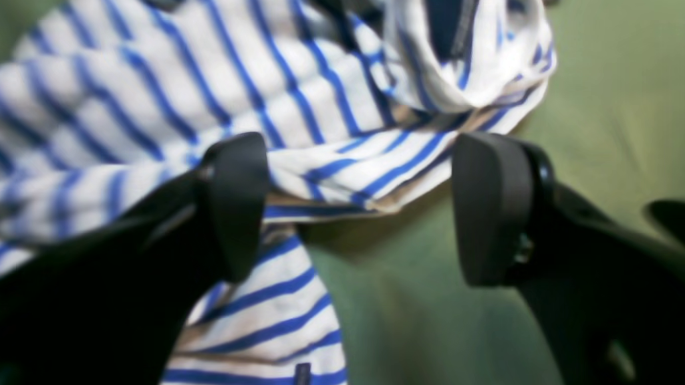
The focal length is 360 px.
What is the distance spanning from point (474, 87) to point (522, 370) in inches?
6.21

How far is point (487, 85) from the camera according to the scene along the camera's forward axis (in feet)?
0.499

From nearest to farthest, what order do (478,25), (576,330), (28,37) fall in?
1. (576,330)
2. (478,25)
3. (28,37)

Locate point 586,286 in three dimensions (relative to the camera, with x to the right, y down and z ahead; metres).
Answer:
(0.047, 0.018, 0.068)

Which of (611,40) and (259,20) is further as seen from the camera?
(611,40)

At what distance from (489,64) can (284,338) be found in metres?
0.162

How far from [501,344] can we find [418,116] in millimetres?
134

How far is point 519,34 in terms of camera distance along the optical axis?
0.538 ft

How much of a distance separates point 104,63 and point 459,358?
22.7cm

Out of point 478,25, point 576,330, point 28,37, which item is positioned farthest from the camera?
point 28,37

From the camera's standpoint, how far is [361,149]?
17.1 centimetres

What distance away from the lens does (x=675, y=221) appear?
19.0 centimetres

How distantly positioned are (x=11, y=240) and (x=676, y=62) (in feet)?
1.280

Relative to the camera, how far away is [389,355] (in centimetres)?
19.6

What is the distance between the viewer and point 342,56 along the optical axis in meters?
0.168

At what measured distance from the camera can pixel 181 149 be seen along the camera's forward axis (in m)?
0.172

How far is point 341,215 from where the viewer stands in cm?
18.2

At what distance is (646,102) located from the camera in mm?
215

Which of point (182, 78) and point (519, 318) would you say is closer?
point (182, 78)

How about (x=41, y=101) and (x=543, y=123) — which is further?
(x=543, y=123)

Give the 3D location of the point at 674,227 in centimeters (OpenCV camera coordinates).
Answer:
(18.6, 1.9, 19.0)

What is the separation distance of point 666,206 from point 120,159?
0.288m

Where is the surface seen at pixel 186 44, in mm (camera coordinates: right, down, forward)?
(-68, -65, 160)
